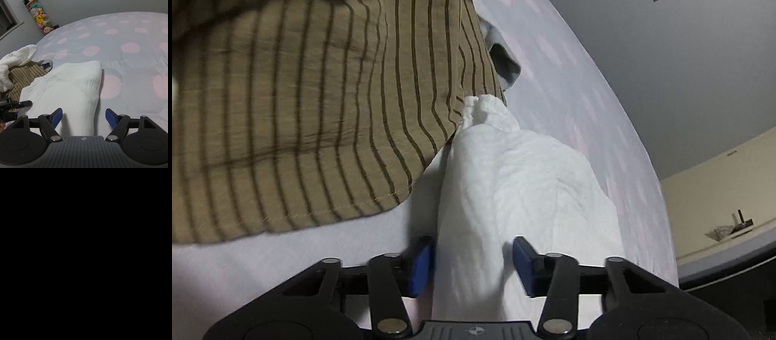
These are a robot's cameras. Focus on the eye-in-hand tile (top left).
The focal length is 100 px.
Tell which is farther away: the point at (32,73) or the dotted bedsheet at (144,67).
The more distant is the point at (32,73).
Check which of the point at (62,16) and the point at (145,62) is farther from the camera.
The point at (62,16) is farther.
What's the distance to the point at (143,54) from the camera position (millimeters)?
250 mm.
